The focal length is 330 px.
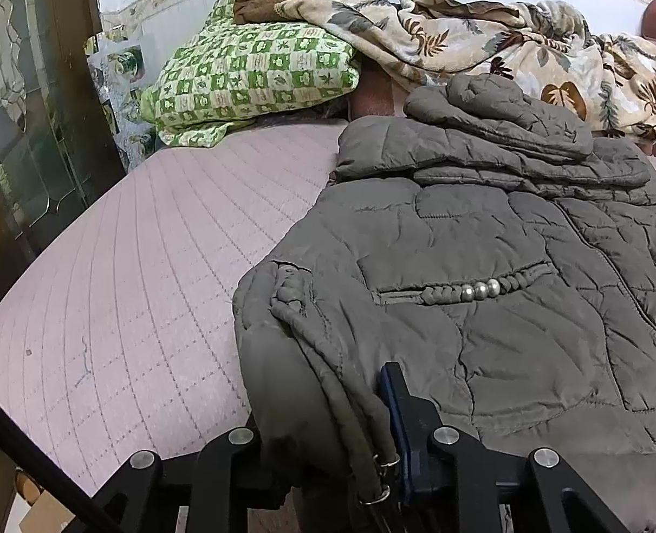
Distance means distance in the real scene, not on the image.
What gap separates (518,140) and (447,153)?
0.093 m

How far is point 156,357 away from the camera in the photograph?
21.8 cm

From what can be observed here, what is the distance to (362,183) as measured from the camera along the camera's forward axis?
0.334 m

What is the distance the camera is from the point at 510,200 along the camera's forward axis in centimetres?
29.2

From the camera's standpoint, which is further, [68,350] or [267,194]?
[267,194]

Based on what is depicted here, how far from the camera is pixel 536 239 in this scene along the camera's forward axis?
22.4 centimetres

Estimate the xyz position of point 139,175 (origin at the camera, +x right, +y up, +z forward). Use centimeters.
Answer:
(-41.4, 20.4, 62.9)

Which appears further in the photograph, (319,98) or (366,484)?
(319,98)

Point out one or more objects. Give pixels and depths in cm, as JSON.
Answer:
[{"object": "padded grey jacket", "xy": [535, 314], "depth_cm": 16.7}, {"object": "leaf-print blanket", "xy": [498, 37], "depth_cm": 53.1}, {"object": "green checked pillow", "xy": [249, 75], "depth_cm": 58.5}, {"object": "drawstring toggle", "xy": [390, 514], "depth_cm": 6.7}, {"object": "pink quilted mattress", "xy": [129, 292], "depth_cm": 28.9}]

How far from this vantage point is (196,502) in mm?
50

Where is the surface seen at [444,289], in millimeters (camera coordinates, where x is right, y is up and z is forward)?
(72, -14, 198)

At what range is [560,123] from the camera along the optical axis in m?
0.338

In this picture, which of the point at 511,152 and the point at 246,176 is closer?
the point at 511,152

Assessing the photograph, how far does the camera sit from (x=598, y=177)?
281 mm

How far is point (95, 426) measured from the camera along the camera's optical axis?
0.175m

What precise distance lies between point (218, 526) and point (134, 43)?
1205mm

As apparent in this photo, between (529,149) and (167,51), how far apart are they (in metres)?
1.161

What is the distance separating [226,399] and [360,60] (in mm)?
685
